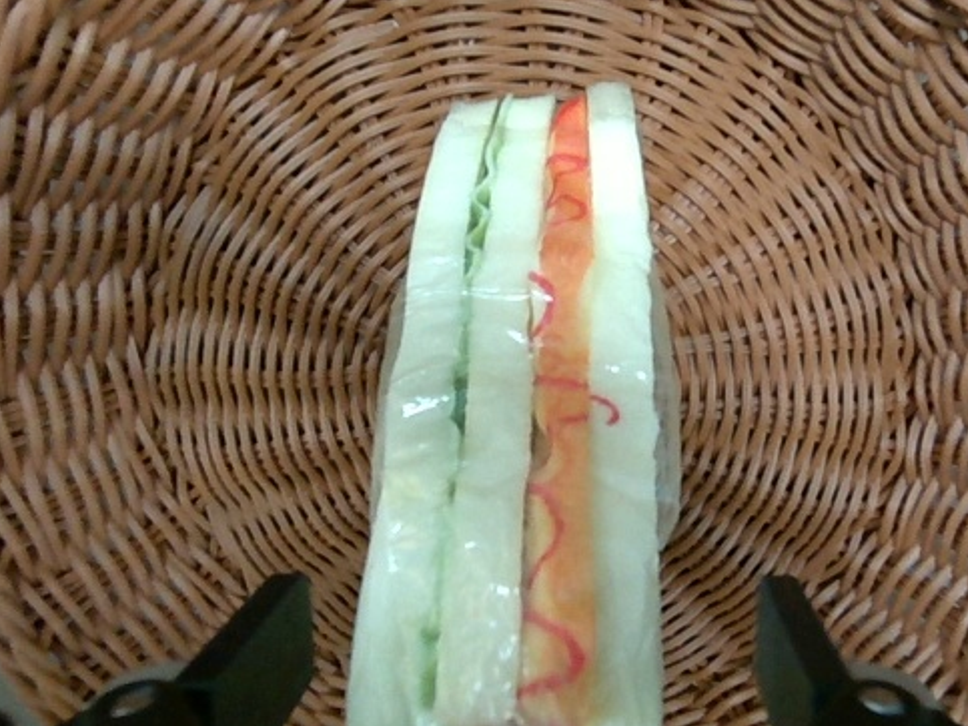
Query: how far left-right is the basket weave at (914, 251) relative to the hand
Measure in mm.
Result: About 98 millimeters to the right.
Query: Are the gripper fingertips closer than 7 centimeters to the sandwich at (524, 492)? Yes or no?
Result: yes
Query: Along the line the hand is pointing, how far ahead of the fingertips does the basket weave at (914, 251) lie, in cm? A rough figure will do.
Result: The basket weave at (914, 251): 6 centimeters.
